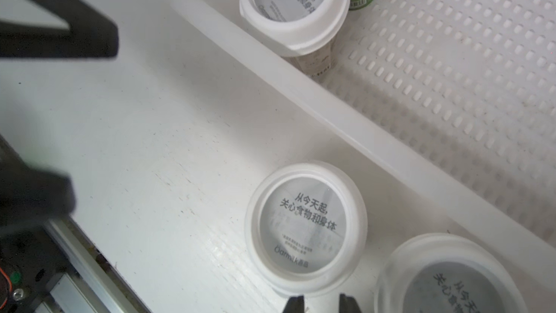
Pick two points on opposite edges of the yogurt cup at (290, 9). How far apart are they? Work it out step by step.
Real span ≈ 7.0 cm
Opposite edges: (240, 9), (347, 9)
Apparent span = 347 - 240 = 107 px
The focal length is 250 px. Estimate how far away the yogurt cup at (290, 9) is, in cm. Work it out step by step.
Distance = focal length · real span / apparent span = 250 · 7.0 / 107 = 16.4 cm
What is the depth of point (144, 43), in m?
0.274
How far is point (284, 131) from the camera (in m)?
0.235
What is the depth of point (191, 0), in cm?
14.2
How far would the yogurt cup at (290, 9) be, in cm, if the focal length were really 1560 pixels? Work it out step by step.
Distance = focal length · real span / apparent span = 1560 · 7.0 / 107 = 102.1 cm
